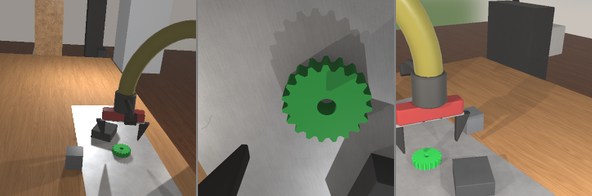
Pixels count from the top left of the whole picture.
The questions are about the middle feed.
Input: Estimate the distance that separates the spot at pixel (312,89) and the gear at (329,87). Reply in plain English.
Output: roughly 1.1 cm
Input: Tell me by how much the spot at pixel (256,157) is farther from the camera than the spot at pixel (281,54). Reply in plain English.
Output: 4.9 cm farther.
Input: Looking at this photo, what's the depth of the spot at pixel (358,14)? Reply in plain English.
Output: 15.4 cm, roughly.
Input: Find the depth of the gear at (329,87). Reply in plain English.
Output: That's 16.3 cm.
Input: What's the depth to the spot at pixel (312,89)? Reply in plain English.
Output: The camera is 16.5 cm from the spot at pixel (312,89).
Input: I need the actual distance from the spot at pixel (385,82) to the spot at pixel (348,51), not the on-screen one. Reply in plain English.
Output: About 3.4 cm, straight-line.
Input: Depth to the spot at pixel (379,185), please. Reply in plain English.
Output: It's 18.2 cm away.
